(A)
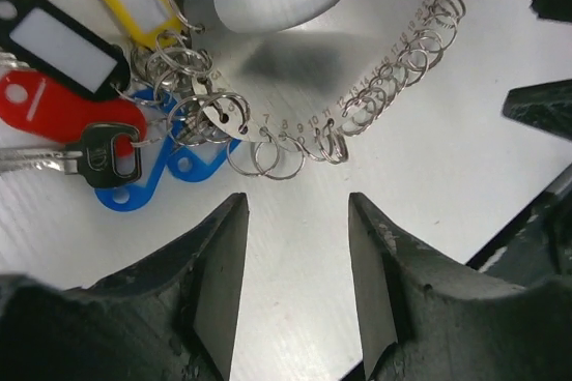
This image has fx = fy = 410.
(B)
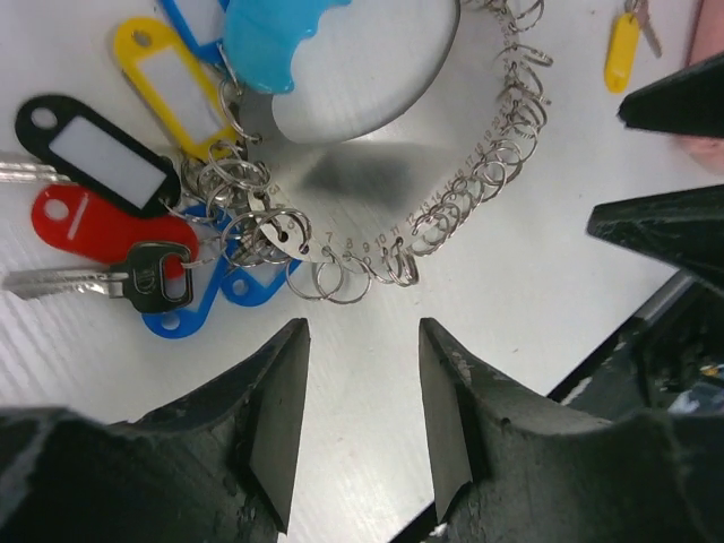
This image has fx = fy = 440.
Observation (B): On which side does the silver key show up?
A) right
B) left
B
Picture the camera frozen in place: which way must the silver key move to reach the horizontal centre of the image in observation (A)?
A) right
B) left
A
